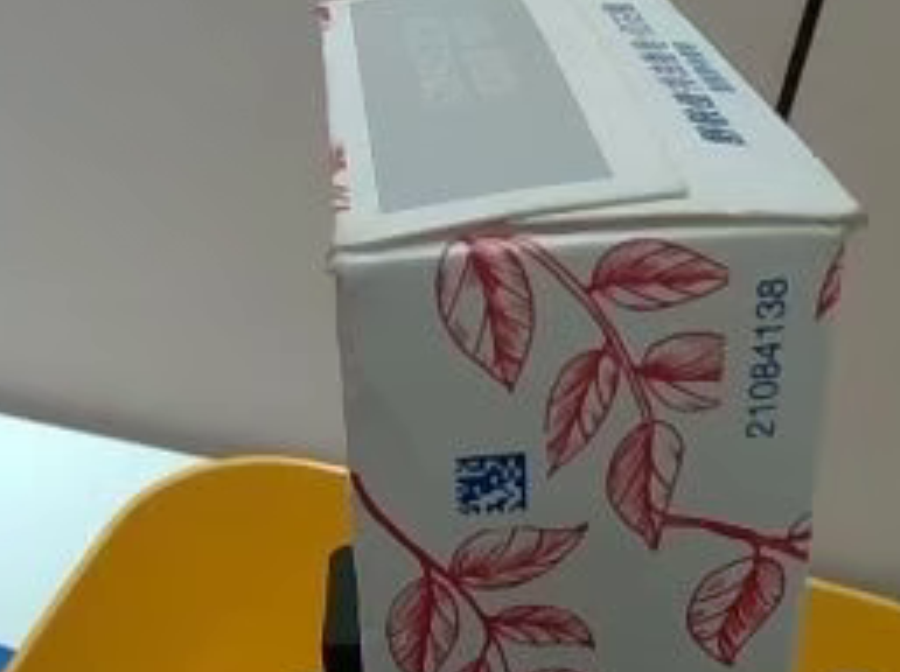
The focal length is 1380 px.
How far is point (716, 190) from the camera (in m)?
0.099
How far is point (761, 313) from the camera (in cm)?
9.8
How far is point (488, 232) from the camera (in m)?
0.096
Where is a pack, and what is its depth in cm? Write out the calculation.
Location: (569, 495)
Endpoints: (346, 440), (818, 417)
Size in pixels = √((818 − 346)² + (440 − 417)²) = 473 px
Real size ≈ 3.5 cm
Distance = focal length × real size / size in pixels = 1380 × 3.5 / 473 = 10.2 cm
